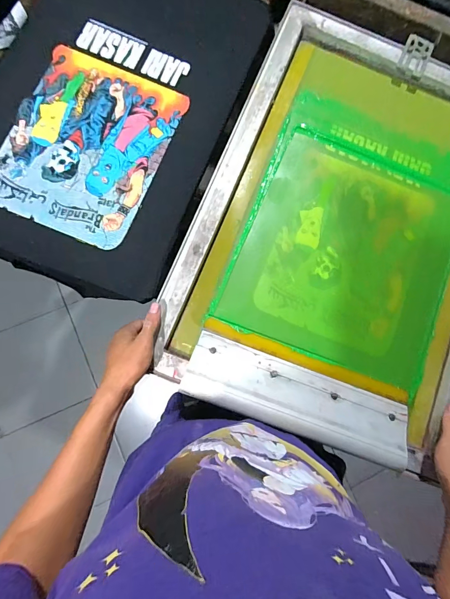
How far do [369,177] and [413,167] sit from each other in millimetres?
92

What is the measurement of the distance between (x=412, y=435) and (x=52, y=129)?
0.808 metres

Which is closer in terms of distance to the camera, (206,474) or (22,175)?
(206,474)

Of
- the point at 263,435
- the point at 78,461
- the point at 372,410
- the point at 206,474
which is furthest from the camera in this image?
the point at 372,410

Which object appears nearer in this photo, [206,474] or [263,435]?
[206,474]

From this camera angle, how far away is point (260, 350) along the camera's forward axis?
51.6cm

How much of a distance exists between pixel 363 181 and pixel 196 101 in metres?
0.335

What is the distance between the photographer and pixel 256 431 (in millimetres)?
432

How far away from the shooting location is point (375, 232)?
56.9 centimetres

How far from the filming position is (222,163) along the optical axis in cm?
55.2

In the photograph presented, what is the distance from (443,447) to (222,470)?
35.2 centimetres

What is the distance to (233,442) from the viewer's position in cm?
37.9

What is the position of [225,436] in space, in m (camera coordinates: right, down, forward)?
(0.003, 0.162, 0.392)

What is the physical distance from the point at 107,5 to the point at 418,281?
84.5 cm

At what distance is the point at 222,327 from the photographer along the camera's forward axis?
532mm

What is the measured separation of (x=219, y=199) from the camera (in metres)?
0.547

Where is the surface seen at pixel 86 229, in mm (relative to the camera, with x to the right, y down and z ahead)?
(-227, -118, 561)

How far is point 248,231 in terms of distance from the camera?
22.14 inches

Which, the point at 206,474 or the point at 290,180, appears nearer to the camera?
the point at 206,474

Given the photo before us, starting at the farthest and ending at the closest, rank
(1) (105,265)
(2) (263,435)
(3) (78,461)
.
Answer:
(1) (105,265), (2) (263,435), (3) (78,461)

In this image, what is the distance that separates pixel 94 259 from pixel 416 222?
0.572 meters

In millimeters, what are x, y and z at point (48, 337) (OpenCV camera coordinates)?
(-734, 160, 1441)

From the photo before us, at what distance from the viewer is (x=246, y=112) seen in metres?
0.569
